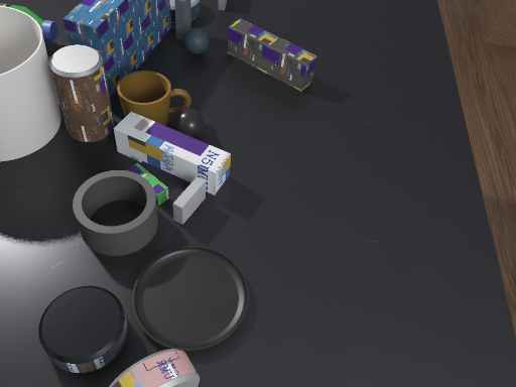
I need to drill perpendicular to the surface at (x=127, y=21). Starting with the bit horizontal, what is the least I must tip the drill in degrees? 0°
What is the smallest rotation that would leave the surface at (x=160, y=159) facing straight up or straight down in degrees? 90°
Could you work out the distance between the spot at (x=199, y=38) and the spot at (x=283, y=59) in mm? 149 mm
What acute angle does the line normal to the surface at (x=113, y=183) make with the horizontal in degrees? 0°
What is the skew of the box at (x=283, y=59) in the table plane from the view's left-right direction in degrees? 36°
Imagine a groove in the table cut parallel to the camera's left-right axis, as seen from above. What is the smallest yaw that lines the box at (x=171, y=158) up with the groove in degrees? 26°
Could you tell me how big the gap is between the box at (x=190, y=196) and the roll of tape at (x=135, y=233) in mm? 20 mm
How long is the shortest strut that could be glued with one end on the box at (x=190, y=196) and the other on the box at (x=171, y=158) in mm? 9 mm
